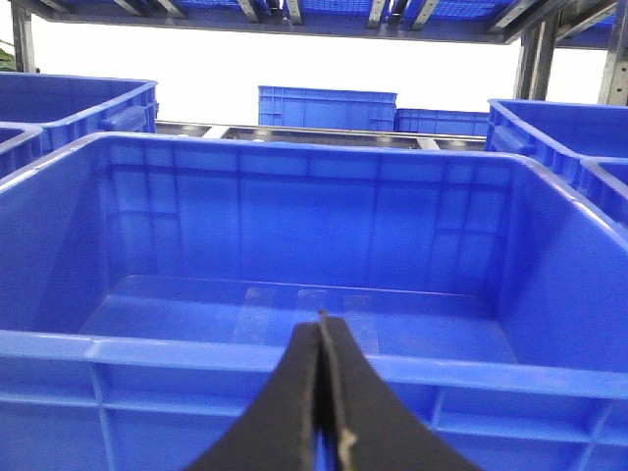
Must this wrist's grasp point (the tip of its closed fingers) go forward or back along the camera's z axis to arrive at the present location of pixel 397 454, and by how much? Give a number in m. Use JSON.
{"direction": "back", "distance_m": 0.053}

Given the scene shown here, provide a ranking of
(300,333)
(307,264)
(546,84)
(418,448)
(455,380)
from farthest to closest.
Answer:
1. (546,84)
2. (307,264)
3. (455,380)
4. (300,333)
5. (418,448)

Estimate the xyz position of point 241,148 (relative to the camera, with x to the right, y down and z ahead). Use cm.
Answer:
(-6.7, -7.4, 47.0)

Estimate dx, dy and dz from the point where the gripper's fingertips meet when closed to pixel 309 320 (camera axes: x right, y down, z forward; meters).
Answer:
(-0.005, 0.063, 0.361)

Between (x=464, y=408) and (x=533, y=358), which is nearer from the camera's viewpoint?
(x=464, y=408)

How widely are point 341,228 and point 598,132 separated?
0.518 metres

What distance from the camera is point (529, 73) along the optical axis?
1911mm

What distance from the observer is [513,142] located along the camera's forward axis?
0.625 m

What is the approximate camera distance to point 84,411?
0.669ft

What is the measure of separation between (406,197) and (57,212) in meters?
0.317

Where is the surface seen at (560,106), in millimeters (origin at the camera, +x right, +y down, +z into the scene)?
(388, -183, 758)

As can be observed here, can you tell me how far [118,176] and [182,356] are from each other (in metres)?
0.344

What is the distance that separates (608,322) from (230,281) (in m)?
0.356

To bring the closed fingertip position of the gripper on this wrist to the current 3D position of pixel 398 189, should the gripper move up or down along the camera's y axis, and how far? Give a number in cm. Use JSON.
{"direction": "up", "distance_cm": 6.6}

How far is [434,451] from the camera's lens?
6.4 cm

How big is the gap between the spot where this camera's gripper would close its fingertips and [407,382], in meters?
0.082

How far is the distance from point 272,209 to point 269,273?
0.076m

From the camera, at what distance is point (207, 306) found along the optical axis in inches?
19.31

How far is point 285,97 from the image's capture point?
1.473 m

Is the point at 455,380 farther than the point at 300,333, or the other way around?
the point at 455,380

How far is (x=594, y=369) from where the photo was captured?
1.040 ft

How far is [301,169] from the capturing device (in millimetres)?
475

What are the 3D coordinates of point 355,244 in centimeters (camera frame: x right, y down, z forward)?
(4.7, 2.2, 50.7)

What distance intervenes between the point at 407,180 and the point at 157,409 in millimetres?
340

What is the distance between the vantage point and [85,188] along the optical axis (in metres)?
0.449

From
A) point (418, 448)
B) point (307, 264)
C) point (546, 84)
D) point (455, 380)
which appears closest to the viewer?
point (418, 448)

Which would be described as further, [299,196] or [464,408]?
[299,196]
